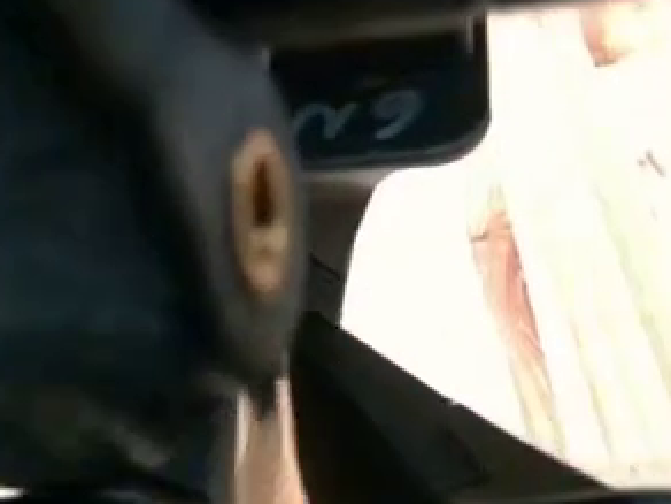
Estimate how far from the lens the point at 541,21 is.
0.326 m

The point at 394,254 or the point at 423,153: which one is nearer the camera?
The point at 423,153

Find the distance between the point at 364,498 and the camera.
0.077 m

Check if the point at 467,261 is closer to camera than the point at 398,134. Yes or no?
No

